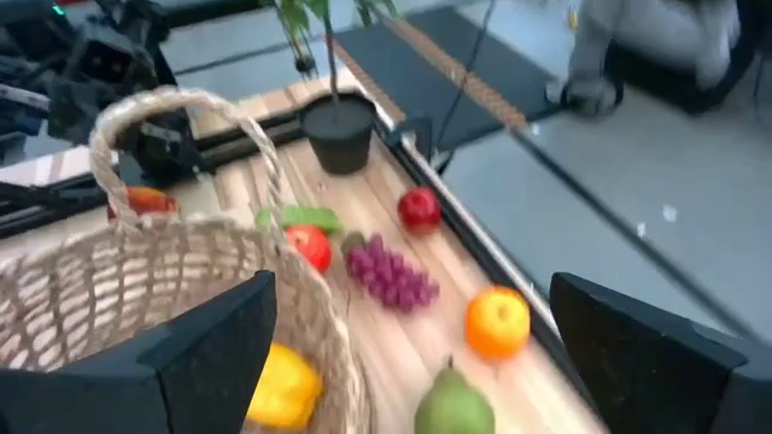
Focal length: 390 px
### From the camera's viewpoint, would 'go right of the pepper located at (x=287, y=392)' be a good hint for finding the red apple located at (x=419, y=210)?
yes

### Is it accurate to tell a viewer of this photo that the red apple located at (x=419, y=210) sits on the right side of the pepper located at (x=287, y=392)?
yes

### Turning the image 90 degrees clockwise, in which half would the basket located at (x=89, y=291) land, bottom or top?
top

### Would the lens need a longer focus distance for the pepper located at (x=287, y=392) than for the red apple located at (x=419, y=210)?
no

